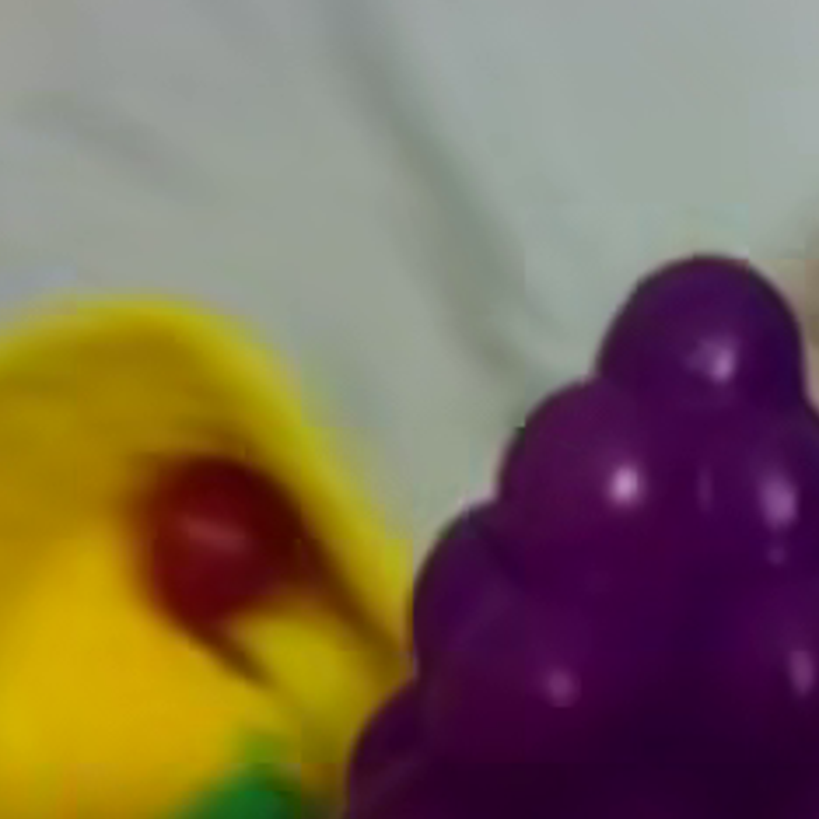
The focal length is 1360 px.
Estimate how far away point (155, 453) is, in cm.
36.4
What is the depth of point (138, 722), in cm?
39.1
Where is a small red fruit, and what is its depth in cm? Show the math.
Position in the image: (218, 512)
Edge pixels: (169, 471), (254, 599)
Apparent size = √((254 - 169)² + (599 - 471)²) = 154 px
Physical size ≈ 4.4 cm
Depth = focal length × physical size / apparent size = 1360 × 4.4 / 154 = 38.9 cm
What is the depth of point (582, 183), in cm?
39.7
